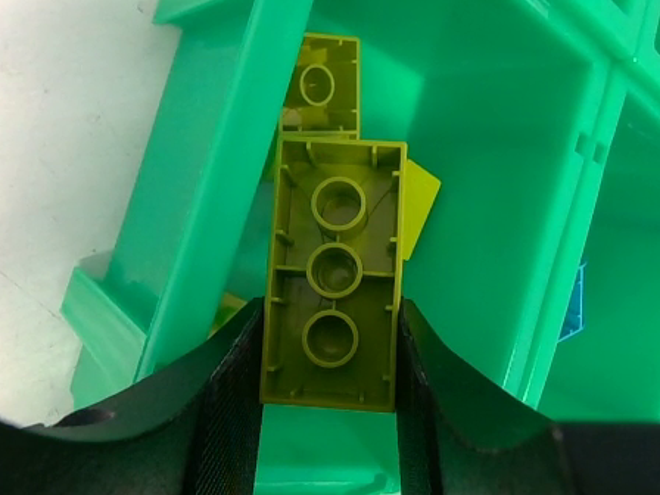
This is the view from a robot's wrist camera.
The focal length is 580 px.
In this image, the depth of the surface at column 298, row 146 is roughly 14cm.
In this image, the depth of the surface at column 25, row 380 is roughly 17cm.
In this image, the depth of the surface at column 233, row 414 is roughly 10cm.
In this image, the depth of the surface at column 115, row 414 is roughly 8cm.
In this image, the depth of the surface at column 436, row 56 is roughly 21cm.
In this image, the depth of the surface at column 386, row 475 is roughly 20cm.
